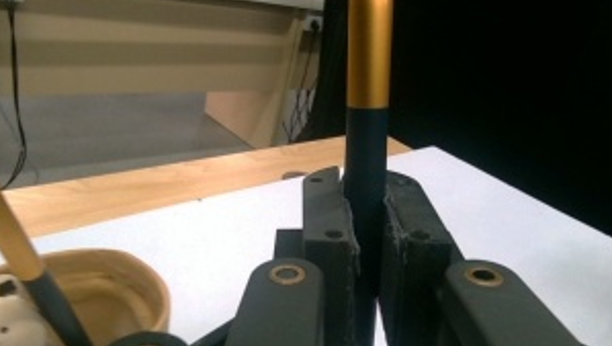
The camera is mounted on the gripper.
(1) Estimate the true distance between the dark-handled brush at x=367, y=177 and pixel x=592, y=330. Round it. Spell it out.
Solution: thirty-six centimetres
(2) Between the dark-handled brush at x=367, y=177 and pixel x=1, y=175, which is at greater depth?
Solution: pixel x=1, y=175
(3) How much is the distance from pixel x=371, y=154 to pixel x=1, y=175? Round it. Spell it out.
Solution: one hundred eighty-one centimetres
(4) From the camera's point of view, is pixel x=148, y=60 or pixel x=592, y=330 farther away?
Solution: pixel x=148, y=60
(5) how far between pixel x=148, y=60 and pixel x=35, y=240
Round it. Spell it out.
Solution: one hundred thirty-seven centimetres
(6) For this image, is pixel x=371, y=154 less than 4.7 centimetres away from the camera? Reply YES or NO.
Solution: NO
